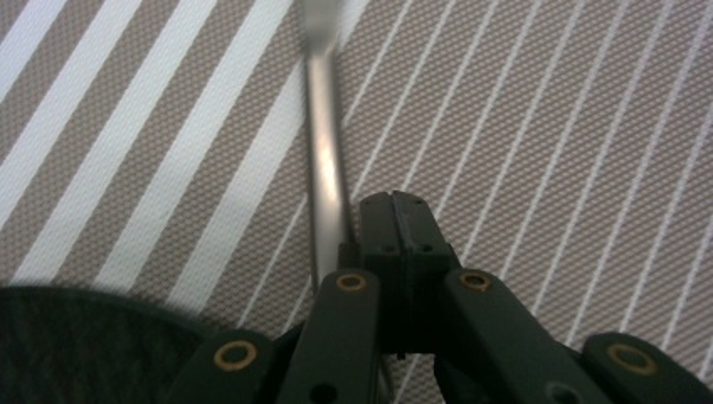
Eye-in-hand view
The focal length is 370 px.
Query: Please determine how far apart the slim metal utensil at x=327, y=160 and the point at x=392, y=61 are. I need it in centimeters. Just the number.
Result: 3.9
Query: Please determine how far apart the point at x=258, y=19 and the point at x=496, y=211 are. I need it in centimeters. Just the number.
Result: 9.8
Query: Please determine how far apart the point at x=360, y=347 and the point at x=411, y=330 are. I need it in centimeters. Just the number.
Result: 2.7
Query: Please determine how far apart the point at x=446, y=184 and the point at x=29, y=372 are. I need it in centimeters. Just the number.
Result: 12.0
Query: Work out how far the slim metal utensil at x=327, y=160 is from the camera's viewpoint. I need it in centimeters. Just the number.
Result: 11.0
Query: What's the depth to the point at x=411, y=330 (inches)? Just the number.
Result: 3.1
